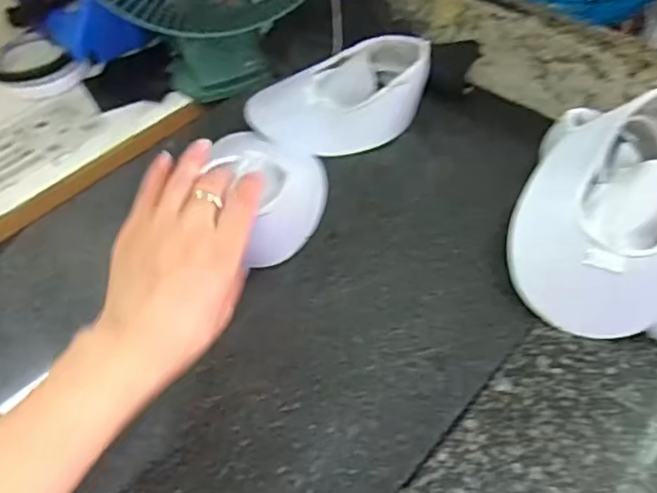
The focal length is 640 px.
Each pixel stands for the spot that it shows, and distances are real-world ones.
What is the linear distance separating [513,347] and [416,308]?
0.07 metres

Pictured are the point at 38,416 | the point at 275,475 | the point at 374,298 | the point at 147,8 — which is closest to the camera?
the point at 38,416

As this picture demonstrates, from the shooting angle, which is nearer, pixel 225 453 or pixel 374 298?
pixel 225 453

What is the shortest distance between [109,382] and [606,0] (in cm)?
110.3

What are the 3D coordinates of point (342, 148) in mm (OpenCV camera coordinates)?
(12, -87, 569)

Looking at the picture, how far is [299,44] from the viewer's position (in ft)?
2.17

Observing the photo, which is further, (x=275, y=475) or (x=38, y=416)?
(x=275, y=475)

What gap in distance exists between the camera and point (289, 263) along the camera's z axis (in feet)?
1.60

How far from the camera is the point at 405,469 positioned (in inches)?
15.37

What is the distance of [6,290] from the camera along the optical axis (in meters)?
0.48

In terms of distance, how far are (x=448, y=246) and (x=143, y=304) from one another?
250 millimetres

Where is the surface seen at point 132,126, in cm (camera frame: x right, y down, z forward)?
(-19.3, -11.8, 62.2)

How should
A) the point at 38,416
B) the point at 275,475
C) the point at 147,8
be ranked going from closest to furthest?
1. the point at 38,416
2. the point at 275,475
3. the point at 147,8

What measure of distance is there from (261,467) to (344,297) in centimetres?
13.9

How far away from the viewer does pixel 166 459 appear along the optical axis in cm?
39.7

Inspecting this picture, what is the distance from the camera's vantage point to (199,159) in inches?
16.65

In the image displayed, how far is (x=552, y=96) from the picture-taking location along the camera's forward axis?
24.06 inches

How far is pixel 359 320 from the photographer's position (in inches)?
18.17

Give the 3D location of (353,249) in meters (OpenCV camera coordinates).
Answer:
(0.020, 0.003, 0.503)

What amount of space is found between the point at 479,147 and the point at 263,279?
244 mm

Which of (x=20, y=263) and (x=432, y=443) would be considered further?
(x=20, y=263)

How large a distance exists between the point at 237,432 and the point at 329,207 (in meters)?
0.20

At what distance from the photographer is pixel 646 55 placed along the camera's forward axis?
1.783 ft
